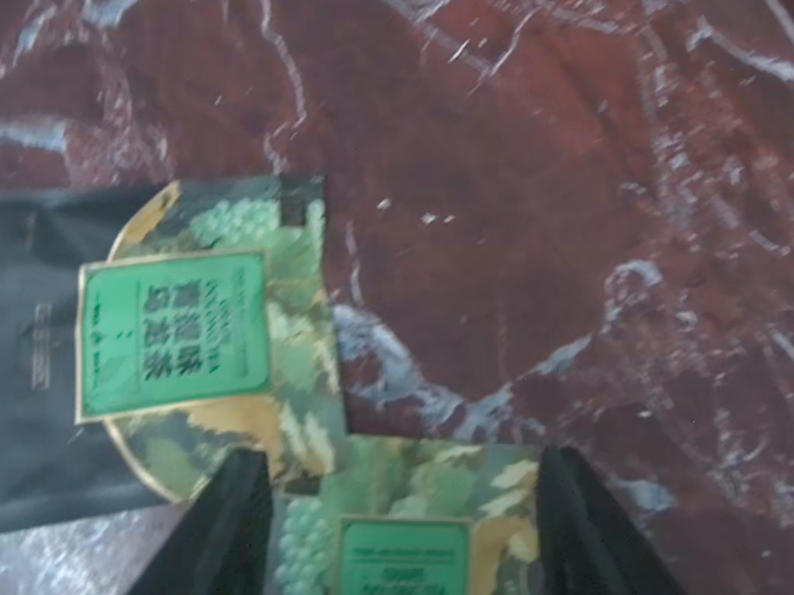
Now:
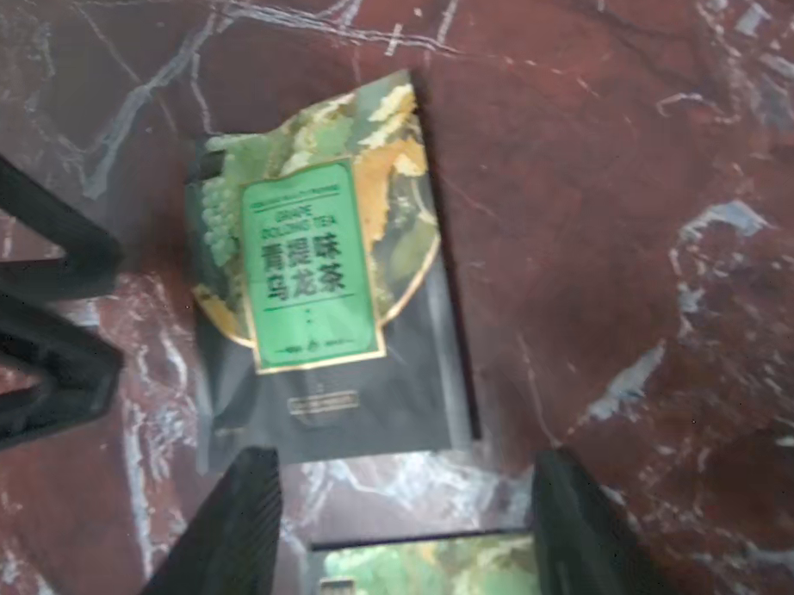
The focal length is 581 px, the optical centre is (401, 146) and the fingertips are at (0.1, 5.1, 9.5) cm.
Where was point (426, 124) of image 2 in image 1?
[468, 125]
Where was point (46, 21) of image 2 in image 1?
out of view
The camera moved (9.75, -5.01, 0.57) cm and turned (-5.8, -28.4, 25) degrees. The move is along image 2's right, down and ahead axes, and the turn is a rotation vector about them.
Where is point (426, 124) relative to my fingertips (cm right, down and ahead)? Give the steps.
Match in image 1: (468, 125)
Lens distortion: small
Corrected for the turn = (468, 125) rotated by (5.8, 28.4, -25) degrees = (764, -48)
Parallax in x = 764 − 426 = 338 px
Pixels from centre = 764 − 401 = 363 px
Depth = (focal length × move right − pixels from centre × move ahead) ÷ parallax = (581 × 9.75 − 363 × 0.57) ÷ 338 = (5664.75 − 206.91) ÷ 338 = 5457.84 ÷ 338 = 16.1 cm
Right of the camera = (x − centre x) × depth ÷ focal length = (426 − 401) × 16.1 ÷ 581 = 0.7 cm
Down from the camera = (y − centre y) × depth ÷ focal length = (124 − 146) × 16.1 ÷ 581 = -0.6 cm
Offset = (right, down, depth) − fingertips = (0.7, -0.6, 16.1) − (0.1, 5.1, 9.5) = (0.6, -5.7, 6.6) cm
Between the fingers? no
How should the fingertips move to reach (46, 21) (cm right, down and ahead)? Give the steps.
Match in image 1: out of view, so can't triangulate
Depth by eye ≈ 23.3 cm
Right of the camera ≈ -14.2 cm
Down from the camera ≈ -4.7 cm
Offset = (right, down, depth) − fingertips = (-14.2, -4.7, 23.3) − (0.1, 5.1, 9.5) = (-14.3, -9.8, 13.8) cm
Between the fingers? no
